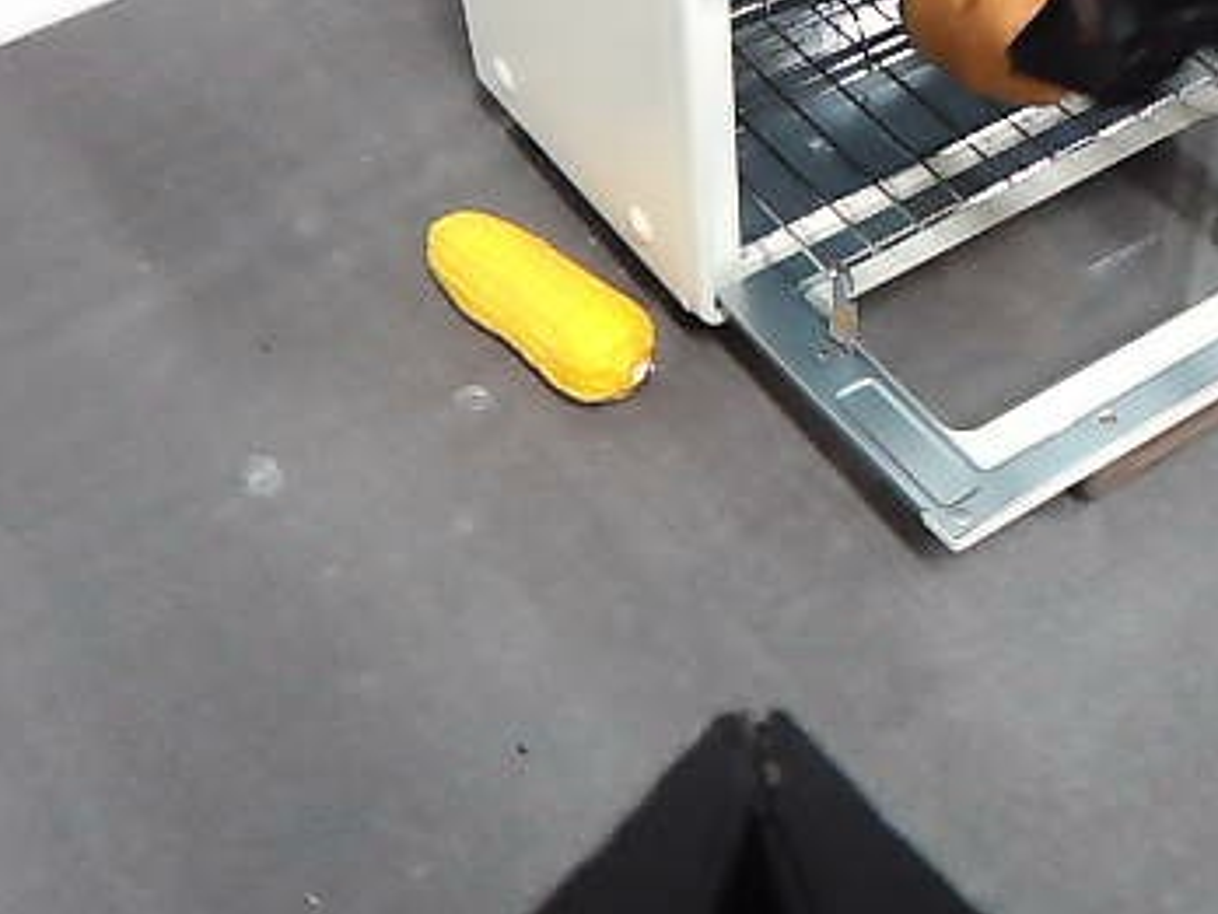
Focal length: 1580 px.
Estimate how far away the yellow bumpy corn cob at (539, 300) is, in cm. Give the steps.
Physical size ≈ 4.4 cm
Endpoints: (510, 344), (569, 257)
Size in pixels = √((569 − 510)² + (344 − 257)²) = 105 px
Distance = focal length × physical size ÷ size in pixels = 1580 × 4.4 ÷ 105 = 66.2 cm
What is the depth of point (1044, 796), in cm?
55.4
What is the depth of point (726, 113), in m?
0.581
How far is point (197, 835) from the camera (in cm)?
55.2
